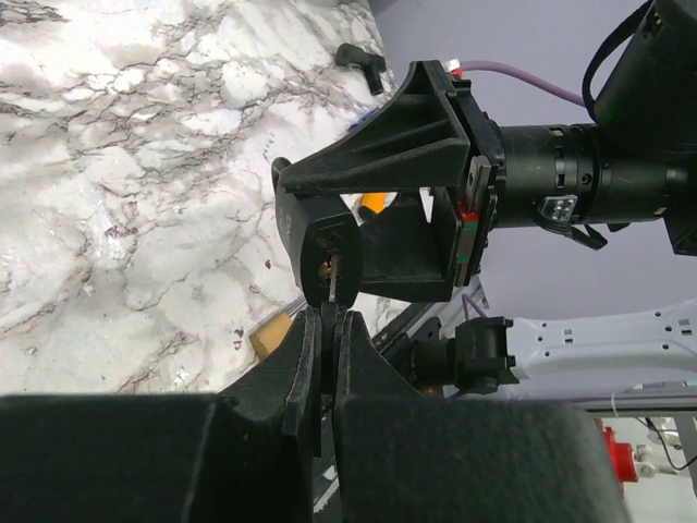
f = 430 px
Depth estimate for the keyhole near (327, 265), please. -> ~185 mm
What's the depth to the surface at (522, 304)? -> ~812 mm
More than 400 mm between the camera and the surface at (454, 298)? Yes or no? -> yes
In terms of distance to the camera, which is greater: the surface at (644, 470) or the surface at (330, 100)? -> the surface at (644, 470)
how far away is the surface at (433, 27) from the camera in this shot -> ~738 mm
